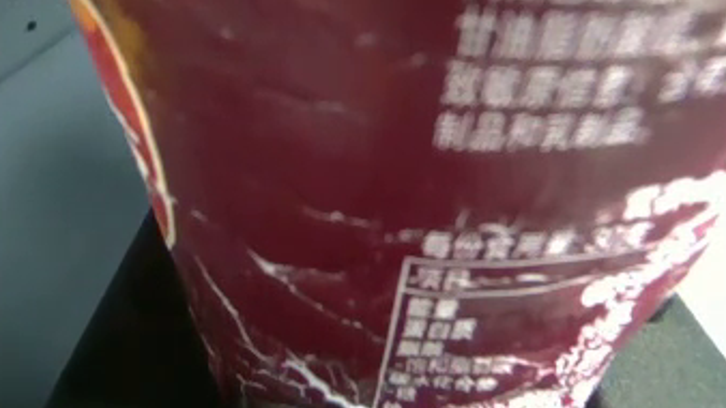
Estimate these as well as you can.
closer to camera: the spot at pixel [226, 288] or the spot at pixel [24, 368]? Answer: The spot at pixel [226, 288].
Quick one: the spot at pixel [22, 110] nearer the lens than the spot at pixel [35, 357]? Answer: No.
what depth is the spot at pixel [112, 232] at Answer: 0.272 m.
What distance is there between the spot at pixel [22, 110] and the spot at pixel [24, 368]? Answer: 0.121 m.
